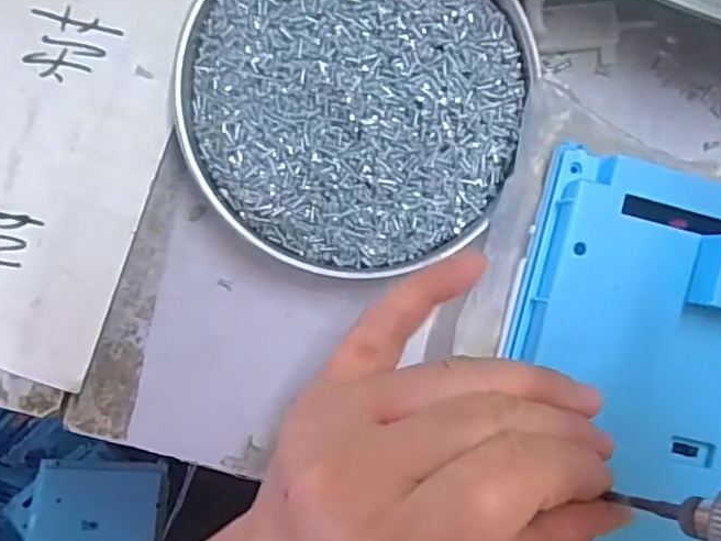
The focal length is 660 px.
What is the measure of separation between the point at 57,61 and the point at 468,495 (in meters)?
0.229

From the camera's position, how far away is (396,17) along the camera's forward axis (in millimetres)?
263

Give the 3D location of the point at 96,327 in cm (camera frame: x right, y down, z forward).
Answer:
(-10.7, 2.3, 26.9)

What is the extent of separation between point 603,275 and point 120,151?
191 millimetres

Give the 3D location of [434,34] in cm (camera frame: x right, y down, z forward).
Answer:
(2.9, -9.1, 26.3)

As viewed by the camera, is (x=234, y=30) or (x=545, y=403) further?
(x=234, y=30)

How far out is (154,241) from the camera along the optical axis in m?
0.279

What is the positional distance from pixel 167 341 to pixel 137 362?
0.015 m

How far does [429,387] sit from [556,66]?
167mm

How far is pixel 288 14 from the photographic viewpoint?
0.857 feet

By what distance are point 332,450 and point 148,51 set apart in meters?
0.181

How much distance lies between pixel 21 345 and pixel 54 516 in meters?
0.507

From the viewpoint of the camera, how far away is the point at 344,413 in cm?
18.1

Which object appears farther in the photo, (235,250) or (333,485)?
(235,250)

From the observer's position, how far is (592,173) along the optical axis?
233 mm

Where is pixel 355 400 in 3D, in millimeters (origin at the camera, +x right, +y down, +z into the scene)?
(-1, 37, 185)

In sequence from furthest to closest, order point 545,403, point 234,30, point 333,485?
1. point 234,30
2. point 545,403
3. point 333,485

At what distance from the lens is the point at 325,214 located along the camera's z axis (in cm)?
26.4

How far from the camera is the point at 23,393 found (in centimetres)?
27.2

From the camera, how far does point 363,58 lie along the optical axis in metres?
0.264

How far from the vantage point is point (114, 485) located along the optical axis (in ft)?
2.322

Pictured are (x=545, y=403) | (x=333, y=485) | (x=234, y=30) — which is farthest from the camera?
(x=234, y=30)

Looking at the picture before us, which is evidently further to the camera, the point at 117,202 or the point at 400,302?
the point at 117,202
